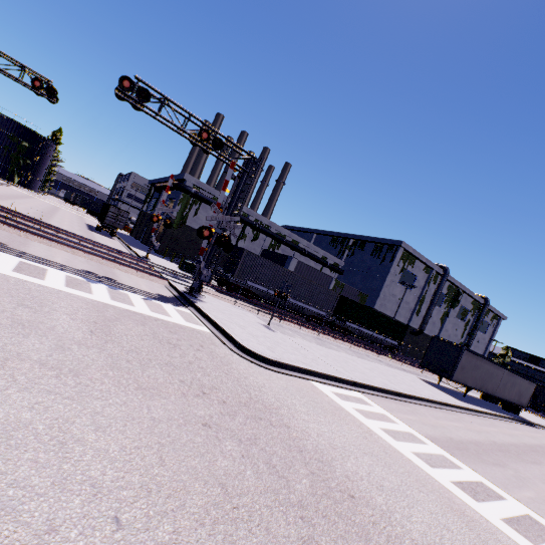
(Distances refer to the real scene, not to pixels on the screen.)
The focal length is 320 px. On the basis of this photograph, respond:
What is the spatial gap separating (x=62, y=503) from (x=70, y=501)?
7 centimetres

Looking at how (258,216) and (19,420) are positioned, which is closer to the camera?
(19,420)

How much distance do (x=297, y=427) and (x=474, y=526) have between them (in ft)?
11.8

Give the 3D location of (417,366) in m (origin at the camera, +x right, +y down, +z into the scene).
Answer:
(16.04, 10.61, 36.57)

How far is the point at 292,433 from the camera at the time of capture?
6561 millimetres

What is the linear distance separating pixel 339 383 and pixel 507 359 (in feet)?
242

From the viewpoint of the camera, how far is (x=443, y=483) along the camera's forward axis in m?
7.49

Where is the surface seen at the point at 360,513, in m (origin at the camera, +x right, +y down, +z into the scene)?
(1.32, 3.65, 4.85)

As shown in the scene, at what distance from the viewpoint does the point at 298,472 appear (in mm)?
5205

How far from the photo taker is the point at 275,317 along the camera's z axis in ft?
80.3

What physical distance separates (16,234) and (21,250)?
355 cm

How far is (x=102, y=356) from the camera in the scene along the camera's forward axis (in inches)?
242

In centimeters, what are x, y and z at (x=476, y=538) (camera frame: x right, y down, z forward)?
(352, 463, 567)

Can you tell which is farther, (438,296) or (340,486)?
(438,296)

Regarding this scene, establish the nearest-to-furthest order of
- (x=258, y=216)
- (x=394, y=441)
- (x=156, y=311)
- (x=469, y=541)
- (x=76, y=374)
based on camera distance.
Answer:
(x=76, y=374), (x=469, y=541), (x=394, y=441), (x=156, y=311), (x=258, y=216)

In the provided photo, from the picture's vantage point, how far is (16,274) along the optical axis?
8769 millimetres

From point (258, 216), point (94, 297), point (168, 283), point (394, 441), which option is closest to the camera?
point (394, 441)

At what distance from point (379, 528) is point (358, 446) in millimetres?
2789

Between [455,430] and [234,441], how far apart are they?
12.6 m

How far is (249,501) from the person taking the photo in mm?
4016

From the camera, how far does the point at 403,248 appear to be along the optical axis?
162 feet

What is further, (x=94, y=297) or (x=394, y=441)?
(x=94, y=297)

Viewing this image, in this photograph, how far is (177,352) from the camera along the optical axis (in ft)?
27.1
